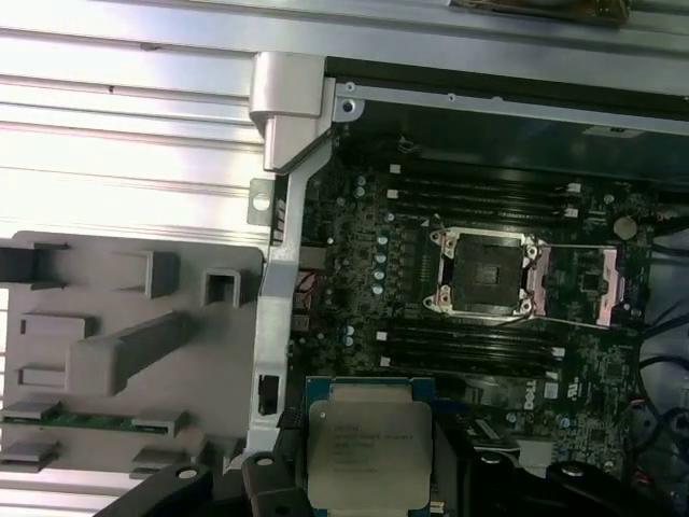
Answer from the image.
Ranking the socket at x=484, y=270 and the case wall at x=268, y=279 by depth, the farther comes out as the socket.
Between the socket at x=484, y=270 and the case wall at x=268, y=279, the distance is 214 mm.
The distance from the camera to the spot at x=120, y=435 is 374 mm.
The spot at x=552, y=163 and the spot at x=120, y=435 sit about 435 mm from each other.
The spot at x=160, y=414 appears at a camera distance of 366 mm.
The spot at x=115, y=483 is at a depth of 382 mm.
